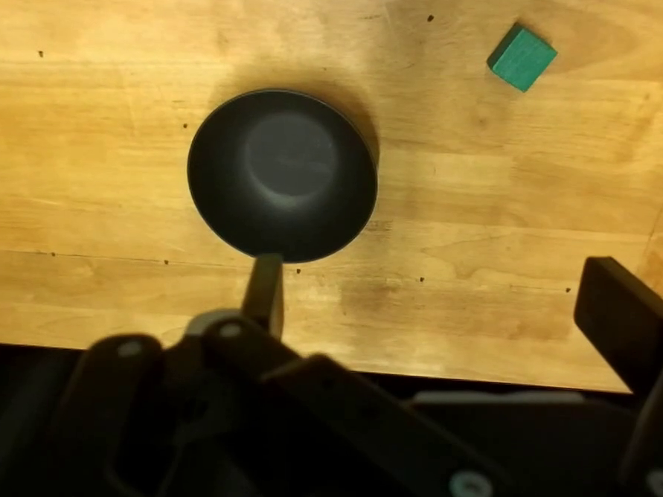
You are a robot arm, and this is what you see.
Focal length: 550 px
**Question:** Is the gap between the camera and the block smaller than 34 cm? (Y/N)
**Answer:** N

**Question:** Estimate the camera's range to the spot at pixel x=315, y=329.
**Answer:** 64.8 cm

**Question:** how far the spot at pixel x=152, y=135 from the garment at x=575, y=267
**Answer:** Not found

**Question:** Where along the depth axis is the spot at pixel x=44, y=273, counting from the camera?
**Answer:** 65.4 cm

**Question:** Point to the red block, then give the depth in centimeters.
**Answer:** No red block in view

